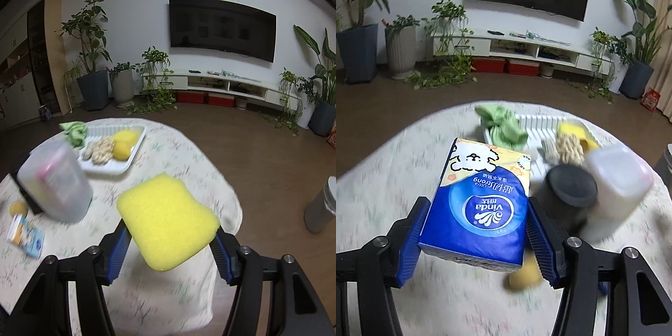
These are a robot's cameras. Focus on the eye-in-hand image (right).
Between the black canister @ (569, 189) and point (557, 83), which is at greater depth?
point (557, 83)
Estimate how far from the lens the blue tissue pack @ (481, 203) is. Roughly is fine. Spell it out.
ten centimetres
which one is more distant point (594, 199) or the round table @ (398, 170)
the round table @ (398, 170)
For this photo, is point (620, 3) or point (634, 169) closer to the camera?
point (634, 169)
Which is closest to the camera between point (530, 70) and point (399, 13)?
point (399, 13)
